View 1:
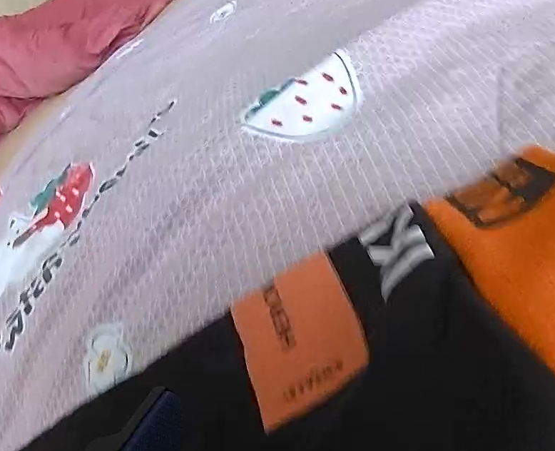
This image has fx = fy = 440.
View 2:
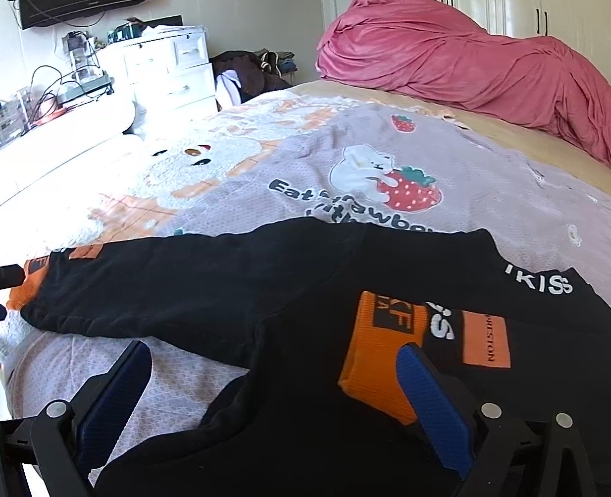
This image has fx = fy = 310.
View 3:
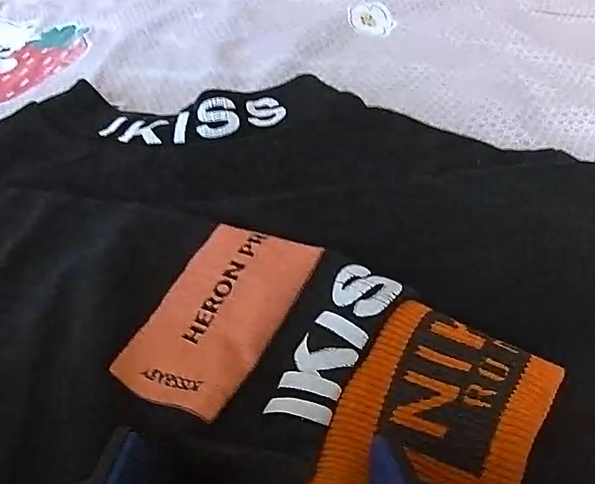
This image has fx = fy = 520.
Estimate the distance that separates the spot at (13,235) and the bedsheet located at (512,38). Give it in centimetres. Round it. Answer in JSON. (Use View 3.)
{"value_cm": 31}

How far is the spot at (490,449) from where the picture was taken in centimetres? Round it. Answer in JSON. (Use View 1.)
{"value_cm": 7}

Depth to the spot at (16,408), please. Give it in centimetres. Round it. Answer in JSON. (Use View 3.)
{"value_cm": 13}

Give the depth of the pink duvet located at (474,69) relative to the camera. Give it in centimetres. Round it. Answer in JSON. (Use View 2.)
{"value_cm": 78}

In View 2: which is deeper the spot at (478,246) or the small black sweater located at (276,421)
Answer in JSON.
{"value": "spot at (478,246)"}

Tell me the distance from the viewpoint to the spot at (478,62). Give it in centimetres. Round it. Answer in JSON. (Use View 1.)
{"value_cm": 18}

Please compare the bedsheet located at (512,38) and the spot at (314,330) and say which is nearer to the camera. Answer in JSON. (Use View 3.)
{"value": "spot at (314,330)"}

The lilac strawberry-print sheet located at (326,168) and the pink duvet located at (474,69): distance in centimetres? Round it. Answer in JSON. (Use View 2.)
{"value_cm": 84}

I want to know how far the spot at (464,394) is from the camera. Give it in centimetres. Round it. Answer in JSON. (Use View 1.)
{"value_cm": 8}

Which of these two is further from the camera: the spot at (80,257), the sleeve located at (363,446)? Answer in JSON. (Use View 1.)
{"value": "spot at (80,257)"}

